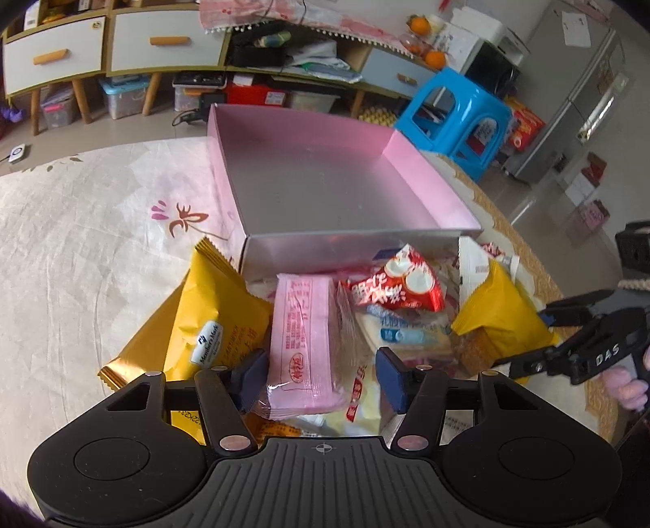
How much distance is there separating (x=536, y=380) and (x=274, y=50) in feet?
3.586

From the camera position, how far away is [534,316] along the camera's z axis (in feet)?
0.686

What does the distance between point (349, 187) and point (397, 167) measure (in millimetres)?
109

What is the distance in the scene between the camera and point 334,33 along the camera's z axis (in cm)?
81.2

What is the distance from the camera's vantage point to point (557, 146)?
1603mm

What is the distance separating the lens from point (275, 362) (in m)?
0.146

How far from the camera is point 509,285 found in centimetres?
21.6

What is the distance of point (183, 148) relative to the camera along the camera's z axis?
27.7 centimetres

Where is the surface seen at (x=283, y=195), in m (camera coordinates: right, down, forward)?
(-0.039, -0.080, 0.275)

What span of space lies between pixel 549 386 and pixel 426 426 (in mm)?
304

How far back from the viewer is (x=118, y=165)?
23.2 centimetres

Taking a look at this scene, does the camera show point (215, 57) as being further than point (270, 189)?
Yes

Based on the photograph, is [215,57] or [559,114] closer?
[215,57]

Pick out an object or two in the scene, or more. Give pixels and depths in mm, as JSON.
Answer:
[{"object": "red packet", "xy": [398, 284], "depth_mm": 201}, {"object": "empty pink box", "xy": [325, 179], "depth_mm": 315}, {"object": "yellow packet", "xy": [215, 317], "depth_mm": 141}, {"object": "pink packet", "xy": [305, 325], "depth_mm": 161}, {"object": "floral tablecloth", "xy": [81, 228], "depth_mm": 184}, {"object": "blue stool", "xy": [459, 118], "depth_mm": 929}]

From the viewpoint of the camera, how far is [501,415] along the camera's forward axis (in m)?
0.064

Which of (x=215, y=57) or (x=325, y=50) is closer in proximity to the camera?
(x=215, y=57)

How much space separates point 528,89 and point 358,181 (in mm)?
2079

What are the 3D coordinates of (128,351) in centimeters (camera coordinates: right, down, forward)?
(-10.7, 3.8, 13.7)
